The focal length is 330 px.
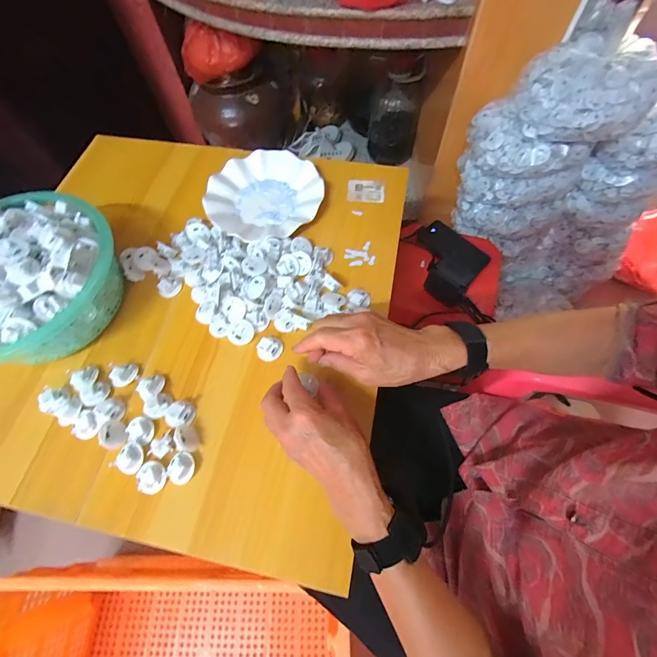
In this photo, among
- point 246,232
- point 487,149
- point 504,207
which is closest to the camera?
point 246,232

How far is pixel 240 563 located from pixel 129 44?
131.0cm

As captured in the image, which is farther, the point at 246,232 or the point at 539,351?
the point at 246,232

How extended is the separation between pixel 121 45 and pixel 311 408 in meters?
1.228

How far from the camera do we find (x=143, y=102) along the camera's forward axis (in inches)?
41.48

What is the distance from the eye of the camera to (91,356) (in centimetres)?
44.1

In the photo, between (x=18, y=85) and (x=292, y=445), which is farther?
(x=18, y=85)

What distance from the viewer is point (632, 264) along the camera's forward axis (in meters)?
0.952

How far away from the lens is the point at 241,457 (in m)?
0.405

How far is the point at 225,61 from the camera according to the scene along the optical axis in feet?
3.020

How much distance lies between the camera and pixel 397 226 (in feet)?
1.729

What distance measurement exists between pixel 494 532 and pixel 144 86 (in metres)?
1.394

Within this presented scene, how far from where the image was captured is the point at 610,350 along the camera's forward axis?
12.96 inches

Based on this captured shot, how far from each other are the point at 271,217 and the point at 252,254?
0.088 metres

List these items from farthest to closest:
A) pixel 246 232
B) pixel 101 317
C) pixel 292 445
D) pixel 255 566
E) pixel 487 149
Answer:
pixel 487 149 → pixel 246 232 → pixel 101 317 → pixel 255 566 → pixel 292 445

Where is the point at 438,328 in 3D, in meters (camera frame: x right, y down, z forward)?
(0.114, 0.000, 0.347)

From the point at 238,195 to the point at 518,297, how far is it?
0.774 meters

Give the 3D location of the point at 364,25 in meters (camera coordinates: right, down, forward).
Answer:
(0.072, -0.597, 0.656)

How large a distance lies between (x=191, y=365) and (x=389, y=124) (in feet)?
3.484

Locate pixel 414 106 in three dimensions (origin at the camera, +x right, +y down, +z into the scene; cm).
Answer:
(28.4, -73.7, 110.4)

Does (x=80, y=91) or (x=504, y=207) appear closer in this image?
(x=504, y=207)

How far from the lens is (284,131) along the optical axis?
4.689 feet

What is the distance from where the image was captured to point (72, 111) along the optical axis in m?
0.961
